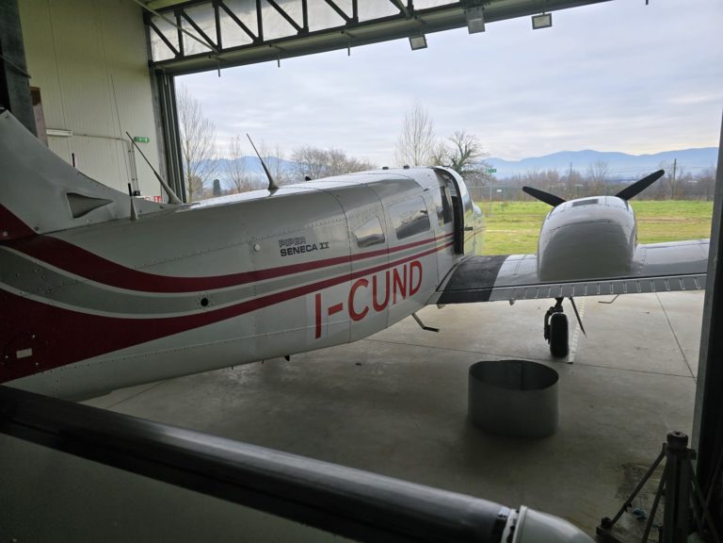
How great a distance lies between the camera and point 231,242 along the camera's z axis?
3771mm

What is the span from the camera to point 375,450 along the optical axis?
14.8 feet

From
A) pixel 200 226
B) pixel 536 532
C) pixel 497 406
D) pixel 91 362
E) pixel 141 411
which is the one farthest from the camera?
pixel 141 411

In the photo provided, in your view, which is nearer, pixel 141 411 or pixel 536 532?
pixel 536 532

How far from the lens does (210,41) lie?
11.1 metres

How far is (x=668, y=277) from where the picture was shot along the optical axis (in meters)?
5.29

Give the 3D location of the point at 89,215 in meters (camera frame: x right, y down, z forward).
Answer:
(-2.13, -0.44, 3.53)

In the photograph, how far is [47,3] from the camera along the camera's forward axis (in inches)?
400

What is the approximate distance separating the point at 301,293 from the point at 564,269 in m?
3.60

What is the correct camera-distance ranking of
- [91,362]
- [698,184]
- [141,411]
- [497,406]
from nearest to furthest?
1. [91,362]
2. [497,406]
3. [141,411]
4. [698,184]

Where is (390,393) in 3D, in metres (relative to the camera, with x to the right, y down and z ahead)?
(0.38, 1.59, 5.88)

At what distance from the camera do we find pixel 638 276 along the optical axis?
5.41 m

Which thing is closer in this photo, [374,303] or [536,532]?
[536,532]

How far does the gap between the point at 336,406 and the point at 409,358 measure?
1943 mm

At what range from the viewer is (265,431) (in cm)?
502

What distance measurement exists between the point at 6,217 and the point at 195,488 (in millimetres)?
3148

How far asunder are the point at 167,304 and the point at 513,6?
9.12 m

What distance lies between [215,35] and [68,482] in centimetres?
1285

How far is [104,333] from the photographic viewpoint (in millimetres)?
3178

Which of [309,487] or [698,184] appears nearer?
[309,487]

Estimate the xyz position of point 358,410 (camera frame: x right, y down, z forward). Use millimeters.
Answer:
(-40, 1673, 5426)

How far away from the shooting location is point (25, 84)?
5.02m

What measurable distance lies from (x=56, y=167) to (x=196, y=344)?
1662mm
